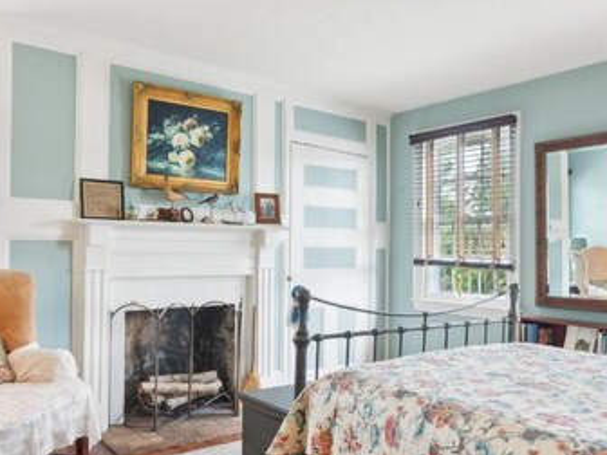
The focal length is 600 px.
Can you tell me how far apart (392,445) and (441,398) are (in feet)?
0.67

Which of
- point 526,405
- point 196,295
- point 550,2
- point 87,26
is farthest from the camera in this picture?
point 196,295

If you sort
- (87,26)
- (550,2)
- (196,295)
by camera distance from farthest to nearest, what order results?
(196,295) → (87,26) → (550,2)

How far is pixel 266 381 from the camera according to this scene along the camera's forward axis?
15.5ft

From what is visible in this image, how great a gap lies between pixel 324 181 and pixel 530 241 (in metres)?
1.77

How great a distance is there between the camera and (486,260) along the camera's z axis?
473 cm

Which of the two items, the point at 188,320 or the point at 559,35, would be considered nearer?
the point at 559,35

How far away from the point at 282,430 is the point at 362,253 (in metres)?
3.36

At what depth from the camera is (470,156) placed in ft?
16.1

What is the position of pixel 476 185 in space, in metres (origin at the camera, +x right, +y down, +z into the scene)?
(1.41, -0.35, 4.85)

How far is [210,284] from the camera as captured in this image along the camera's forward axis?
14.6 feet

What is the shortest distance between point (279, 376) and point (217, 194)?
5.01 ft

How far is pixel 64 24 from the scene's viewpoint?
12.1 feet

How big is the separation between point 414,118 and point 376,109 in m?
0.36

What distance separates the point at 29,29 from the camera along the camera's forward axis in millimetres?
3674

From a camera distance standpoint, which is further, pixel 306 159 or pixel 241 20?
pixel 306 159

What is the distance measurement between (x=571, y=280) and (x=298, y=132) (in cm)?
239

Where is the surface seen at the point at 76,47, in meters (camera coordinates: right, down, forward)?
(-1.42, -1.13, 3.86)

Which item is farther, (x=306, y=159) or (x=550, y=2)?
(x=306, y=159)

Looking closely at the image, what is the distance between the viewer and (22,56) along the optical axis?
3670mm

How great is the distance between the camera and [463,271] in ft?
16.4

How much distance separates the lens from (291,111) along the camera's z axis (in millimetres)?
4915

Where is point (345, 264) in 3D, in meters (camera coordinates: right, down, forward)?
(0.38, 0.33, 5.34)
